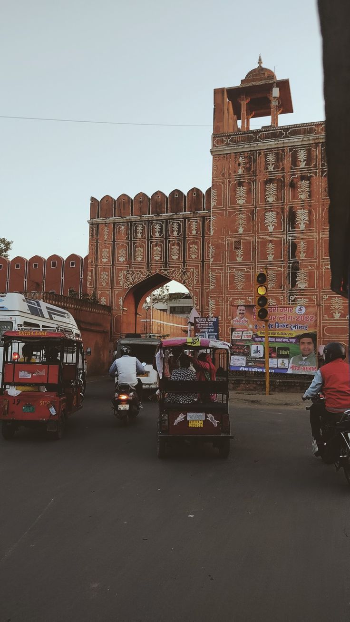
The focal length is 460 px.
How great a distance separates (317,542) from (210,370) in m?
4.18

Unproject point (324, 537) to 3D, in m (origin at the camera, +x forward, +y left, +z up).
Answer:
(3.78, -1.22, -1.85)

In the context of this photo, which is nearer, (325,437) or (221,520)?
(221,520)

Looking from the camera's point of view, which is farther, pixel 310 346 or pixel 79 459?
pixel 310 346

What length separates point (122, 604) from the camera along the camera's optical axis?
8.81 feet

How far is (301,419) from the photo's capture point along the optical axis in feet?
36.4

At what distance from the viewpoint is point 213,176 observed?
23.6 metres

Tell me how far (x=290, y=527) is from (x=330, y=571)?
2.83 ft

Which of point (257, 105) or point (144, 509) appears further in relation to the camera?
point (257, 105)

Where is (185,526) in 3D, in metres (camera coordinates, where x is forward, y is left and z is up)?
(3.98, -0.09, -1.86)

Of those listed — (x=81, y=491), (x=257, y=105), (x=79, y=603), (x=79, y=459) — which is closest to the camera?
(x=79, y=603)

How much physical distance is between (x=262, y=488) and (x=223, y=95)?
2296 cm

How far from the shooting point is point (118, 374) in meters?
9.83

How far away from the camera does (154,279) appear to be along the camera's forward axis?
28531 millimetres

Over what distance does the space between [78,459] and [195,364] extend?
2407 mm

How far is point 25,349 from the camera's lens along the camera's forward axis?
9703mm

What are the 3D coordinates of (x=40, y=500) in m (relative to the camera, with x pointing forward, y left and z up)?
(4.60, 1.34, -1.88)

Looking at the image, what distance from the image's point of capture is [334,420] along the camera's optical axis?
5.66 meters

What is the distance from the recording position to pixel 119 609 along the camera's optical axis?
2.63 metres

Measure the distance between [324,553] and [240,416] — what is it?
7.76 meters

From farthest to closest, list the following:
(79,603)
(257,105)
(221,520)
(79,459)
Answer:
(257,105) > (79,459) > (221,520) > (79,603)

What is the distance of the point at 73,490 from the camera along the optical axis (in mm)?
4977

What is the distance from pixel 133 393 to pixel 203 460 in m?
3.29
